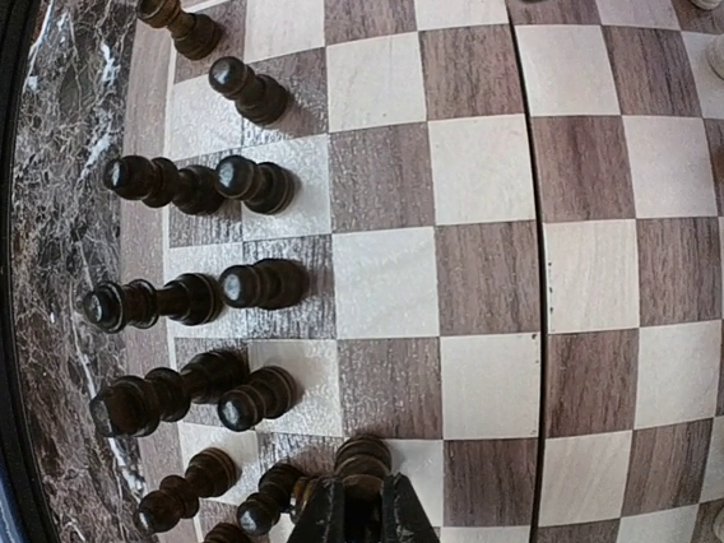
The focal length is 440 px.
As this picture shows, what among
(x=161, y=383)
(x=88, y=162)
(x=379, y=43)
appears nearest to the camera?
(x=161, y=383)

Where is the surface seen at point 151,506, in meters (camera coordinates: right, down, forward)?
(-0.059, 0.066, 0.100)

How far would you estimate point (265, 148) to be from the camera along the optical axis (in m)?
0.131

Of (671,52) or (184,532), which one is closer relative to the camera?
(671,52)

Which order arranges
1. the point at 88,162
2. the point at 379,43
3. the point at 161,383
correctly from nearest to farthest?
the point at 161,383, the point at 379,43, the point at 88,162

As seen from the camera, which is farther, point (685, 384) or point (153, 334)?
point (153, 334)

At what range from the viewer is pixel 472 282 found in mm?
117

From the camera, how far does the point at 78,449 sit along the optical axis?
18.6 cm

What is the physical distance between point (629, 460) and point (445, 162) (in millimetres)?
104

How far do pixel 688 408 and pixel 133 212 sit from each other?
0.648ft

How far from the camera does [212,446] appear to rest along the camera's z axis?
0.137 m

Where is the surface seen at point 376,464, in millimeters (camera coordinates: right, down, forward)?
(4, 50, 105)

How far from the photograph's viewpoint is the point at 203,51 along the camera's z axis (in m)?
0.135

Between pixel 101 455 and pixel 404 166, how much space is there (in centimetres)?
20.0

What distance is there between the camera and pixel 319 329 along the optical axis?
0.418ft

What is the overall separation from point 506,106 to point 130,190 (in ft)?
0.344

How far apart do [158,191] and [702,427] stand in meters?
0.175

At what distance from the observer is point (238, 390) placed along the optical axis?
10.9 cm

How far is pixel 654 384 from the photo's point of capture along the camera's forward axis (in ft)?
0.342

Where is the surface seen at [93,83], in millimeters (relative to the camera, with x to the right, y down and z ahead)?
(-139, -97, 182)

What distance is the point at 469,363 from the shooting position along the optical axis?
11.7cm

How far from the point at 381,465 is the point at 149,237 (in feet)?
0.355

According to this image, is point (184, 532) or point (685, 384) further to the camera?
point (184, 532)
